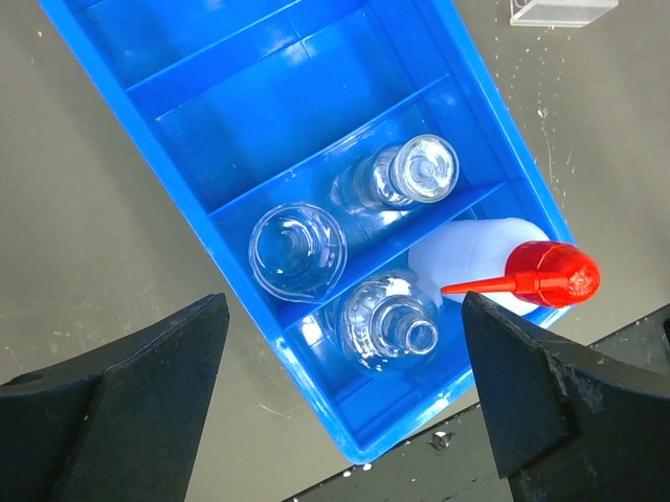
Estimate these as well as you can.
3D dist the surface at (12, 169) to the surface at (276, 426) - 0.258 m
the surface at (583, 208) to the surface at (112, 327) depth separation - 0.083 m
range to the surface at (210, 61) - 0.252 m
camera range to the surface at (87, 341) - 0.282 m
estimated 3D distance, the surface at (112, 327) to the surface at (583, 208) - 0.402 m
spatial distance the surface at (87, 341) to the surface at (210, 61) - 0.207 m
